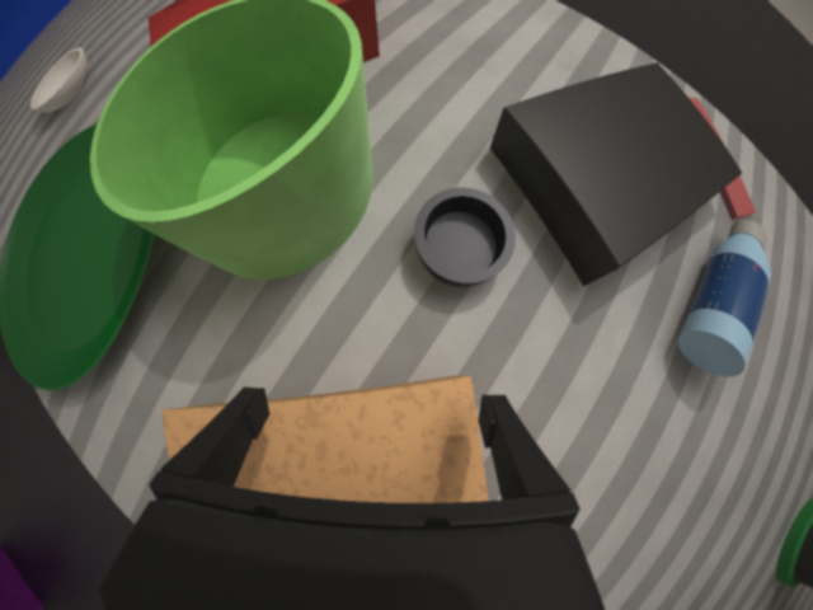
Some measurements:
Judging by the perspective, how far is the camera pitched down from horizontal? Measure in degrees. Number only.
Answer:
80
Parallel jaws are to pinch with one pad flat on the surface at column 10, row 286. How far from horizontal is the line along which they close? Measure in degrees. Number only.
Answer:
55
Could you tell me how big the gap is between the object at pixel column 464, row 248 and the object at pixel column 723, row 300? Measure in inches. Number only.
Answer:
4
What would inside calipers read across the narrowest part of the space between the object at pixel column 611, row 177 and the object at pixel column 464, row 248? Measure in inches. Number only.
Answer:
1
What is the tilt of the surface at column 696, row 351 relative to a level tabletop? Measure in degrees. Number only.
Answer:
90
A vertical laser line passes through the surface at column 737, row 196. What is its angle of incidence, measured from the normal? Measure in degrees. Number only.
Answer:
1
